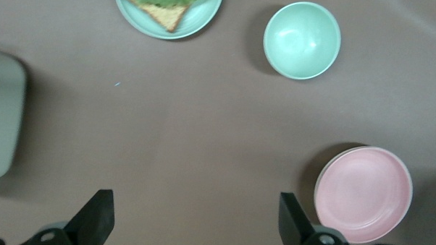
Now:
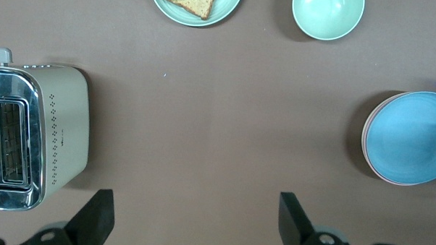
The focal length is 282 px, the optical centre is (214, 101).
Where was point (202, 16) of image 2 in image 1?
[168, 29]
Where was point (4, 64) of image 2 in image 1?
out of view
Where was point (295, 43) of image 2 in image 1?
[262, 75]
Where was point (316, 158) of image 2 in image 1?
[266, 200]
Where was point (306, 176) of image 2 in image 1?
[252, 218]
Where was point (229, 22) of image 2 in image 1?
[196, 39]
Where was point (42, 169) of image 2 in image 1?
out of view
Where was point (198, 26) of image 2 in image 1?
[162, 38]
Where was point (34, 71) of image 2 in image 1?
out of view
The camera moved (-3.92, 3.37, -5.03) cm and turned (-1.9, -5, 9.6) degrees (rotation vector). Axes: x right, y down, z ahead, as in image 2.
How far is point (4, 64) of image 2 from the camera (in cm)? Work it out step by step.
Same point in image 1: out of view, so can't triangulate
Estimated depth ≈ 50.6 cm
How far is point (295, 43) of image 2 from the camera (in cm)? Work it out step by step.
Same point in image 1: (262, 75)
Lens distortion: small
With the camera's turn undone = (262, 75) rotated by (1.9, 5, -9.6) degrees = (282, 55)
Disparity in x = 282 - 295 = -13 px
Pixels from centre = 282 - 214 = 68 px
Depth = (focal length × move right - pixels from centre × move ahead) / disparity = (282 × (-3.92) - 68 × (-5.03)) / (-13) = (-1105.44 - (-342.04)) / (-13) = -763.4 / (-13) = 58.7 cm
